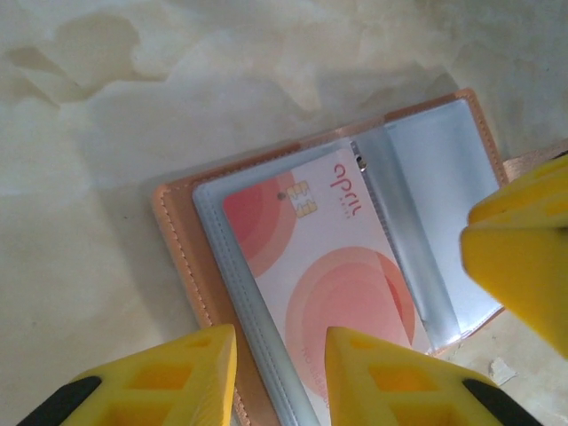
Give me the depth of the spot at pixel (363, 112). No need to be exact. 0.15 m
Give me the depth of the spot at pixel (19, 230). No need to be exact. 0.10 m
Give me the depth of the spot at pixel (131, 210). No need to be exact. 0.11 m
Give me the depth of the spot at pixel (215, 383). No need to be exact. 0.07 m
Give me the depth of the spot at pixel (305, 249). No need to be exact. 0.12 m
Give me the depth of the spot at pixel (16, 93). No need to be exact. 0.10 m
